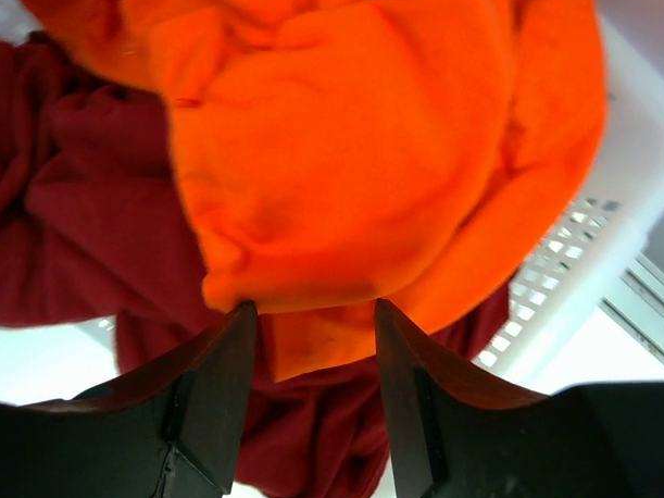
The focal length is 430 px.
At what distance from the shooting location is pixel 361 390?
206mm

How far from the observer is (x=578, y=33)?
18.0 cm

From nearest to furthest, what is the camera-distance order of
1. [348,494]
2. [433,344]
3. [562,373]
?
1. [433,344]
2. [348,494]
3. [562,373]

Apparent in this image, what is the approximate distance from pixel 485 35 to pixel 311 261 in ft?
0.310

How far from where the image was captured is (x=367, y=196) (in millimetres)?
151

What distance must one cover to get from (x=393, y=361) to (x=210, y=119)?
94 millimetres

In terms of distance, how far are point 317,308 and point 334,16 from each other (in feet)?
0.325

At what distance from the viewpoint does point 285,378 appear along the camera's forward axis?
6.80 inches

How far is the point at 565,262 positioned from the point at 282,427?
0.541 ft

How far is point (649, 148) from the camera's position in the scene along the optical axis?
0.213 metres

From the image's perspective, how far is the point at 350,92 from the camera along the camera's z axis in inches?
5.42

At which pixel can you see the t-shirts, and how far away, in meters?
[338,153], 0.144 meters

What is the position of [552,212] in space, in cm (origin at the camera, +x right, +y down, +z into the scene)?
(10.0, -1.7, 19.5)

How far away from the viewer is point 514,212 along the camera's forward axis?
7.55 inches

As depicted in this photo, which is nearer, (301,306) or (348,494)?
(301,306)

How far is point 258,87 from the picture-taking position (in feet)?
0.448

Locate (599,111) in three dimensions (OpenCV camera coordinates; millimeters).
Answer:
(118, -61, 188)

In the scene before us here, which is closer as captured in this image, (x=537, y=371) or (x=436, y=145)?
(x=436, y=145)
